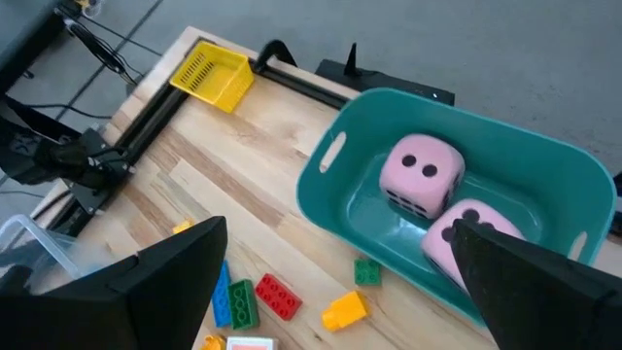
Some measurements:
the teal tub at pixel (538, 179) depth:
34.8cm
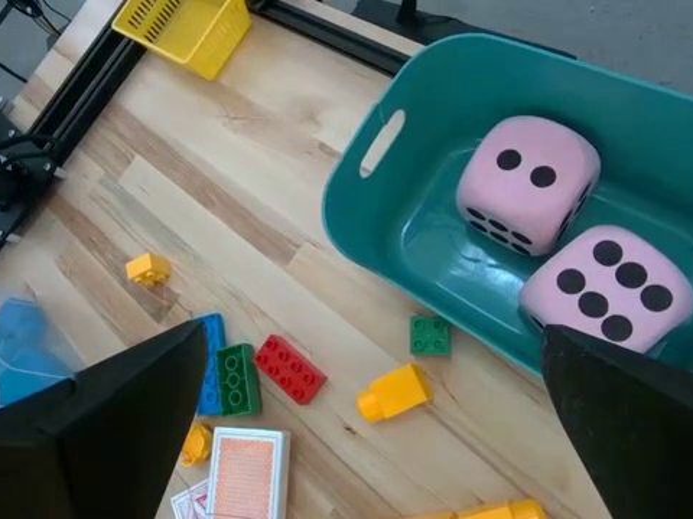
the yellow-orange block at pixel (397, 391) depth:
37.5cm
